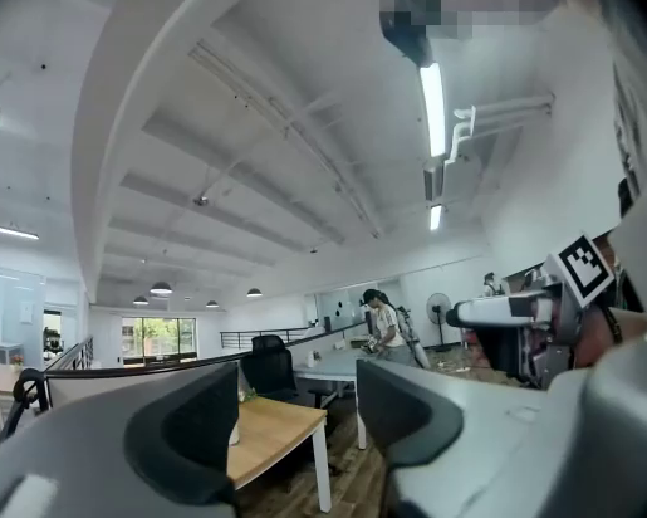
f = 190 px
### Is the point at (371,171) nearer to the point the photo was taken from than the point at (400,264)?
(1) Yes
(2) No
1

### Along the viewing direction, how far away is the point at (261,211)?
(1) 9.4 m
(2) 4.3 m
2

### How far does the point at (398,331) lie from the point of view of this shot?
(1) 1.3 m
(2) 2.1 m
2

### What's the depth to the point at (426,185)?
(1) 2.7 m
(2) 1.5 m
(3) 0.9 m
1

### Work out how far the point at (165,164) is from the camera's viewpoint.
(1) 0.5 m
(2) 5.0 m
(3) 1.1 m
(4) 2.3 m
4

